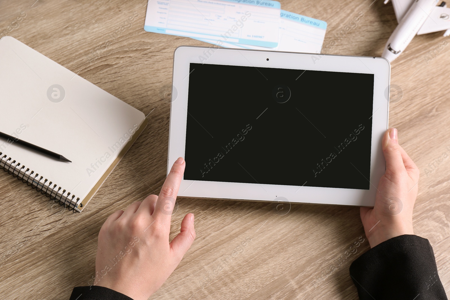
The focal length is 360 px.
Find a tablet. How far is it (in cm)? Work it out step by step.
Pixel: (279, 125)
Edges: (171, 116), (383, 132)
Apparent size = sqrt((383 - 171)**2 + (132 - 116)**2) = 213 px
True size ~ 24.0 cm
Depth = focal length * true size / apparent size = 360 * 24.0 / 213 = 40.6 cm
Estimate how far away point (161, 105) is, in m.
0.443
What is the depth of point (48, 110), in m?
0.418
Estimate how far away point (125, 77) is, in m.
0.446
